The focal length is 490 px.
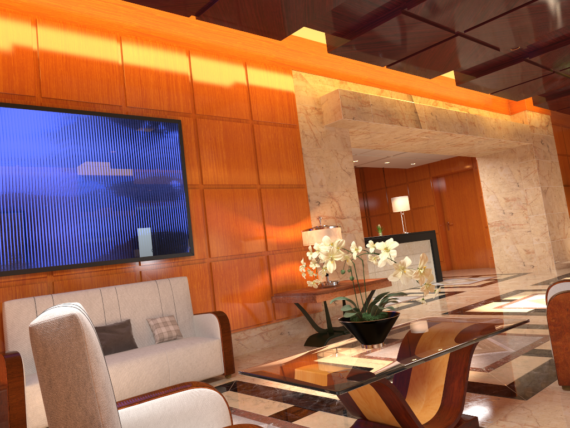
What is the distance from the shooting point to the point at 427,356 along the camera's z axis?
2274 millimetres

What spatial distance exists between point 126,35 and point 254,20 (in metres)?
1.41

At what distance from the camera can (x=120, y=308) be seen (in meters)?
4.28

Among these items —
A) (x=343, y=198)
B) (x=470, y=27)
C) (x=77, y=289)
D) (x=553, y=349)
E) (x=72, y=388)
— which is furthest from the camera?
(x=343, y=198)

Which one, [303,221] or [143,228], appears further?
[303,221]

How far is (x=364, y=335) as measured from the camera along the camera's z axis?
2.56 m

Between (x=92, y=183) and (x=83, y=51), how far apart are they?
4.29 feet

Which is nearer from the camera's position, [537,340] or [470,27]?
[537,340]

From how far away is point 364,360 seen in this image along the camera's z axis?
234cm

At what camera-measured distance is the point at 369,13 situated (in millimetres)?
5095

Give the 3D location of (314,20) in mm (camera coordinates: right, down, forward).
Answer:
(303, -1796, 5116)

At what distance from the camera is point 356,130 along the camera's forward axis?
24.3 ft

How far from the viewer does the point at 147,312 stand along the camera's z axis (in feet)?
14.5

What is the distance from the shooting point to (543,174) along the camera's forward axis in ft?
35.6

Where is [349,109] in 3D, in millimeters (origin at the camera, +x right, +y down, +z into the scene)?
(885, -1165, 6789)

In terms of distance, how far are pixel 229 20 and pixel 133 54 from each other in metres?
1.15

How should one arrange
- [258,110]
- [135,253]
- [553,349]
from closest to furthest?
[553,349] < [135,253] < [258,110]

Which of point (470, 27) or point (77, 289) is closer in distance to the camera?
point (77, 289)

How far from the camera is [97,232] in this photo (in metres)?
4.51

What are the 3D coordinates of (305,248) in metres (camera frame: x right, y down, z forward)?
(0.26, 0.69, 6.27)

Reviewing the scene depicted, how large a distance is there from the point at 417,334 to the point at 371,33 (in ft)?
11.8

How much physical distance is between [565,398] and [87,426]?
279 cm

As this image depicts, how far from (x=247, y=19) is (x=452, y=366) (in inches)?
139
